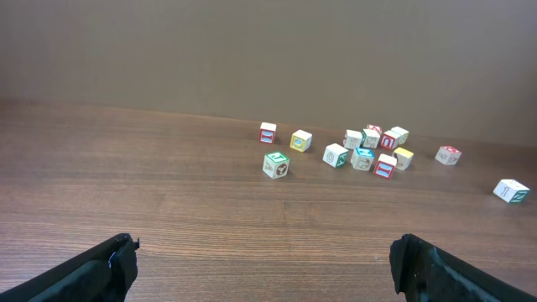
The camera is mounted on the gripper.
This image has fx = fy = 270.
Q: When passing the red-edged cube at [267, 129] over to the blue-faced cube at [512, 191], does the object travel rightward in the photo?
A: yes
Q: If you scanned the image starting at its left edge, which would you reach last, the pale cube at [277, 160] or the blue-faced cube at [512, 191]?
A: the blue-faced cube
